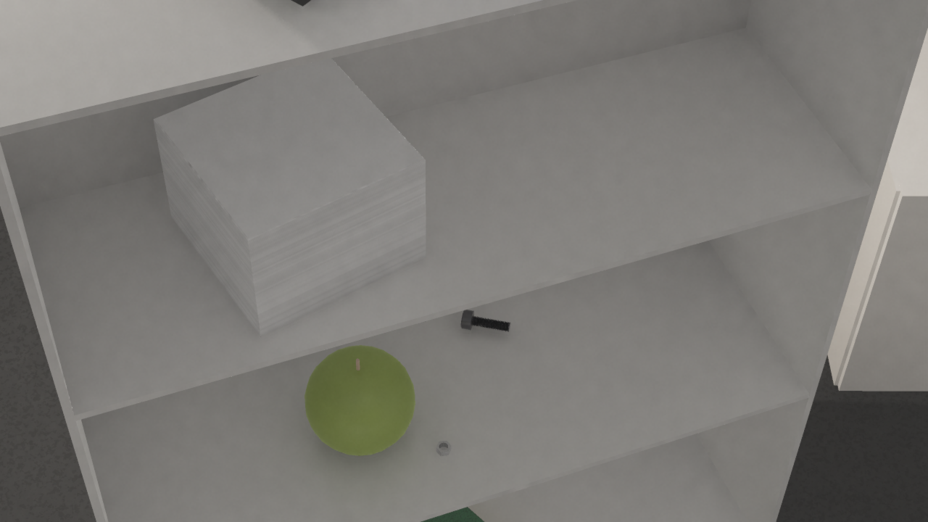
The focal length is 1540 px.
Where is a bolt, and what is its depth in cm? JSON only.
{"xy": [482, 322], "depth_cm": 117.6}
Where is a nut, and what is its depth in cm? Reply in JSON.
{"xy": [443, 452], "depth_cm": 110.2}
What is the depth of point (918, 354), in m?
1.390
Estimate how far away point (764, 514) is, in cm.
128.8
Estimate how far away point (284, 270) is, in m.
0.869
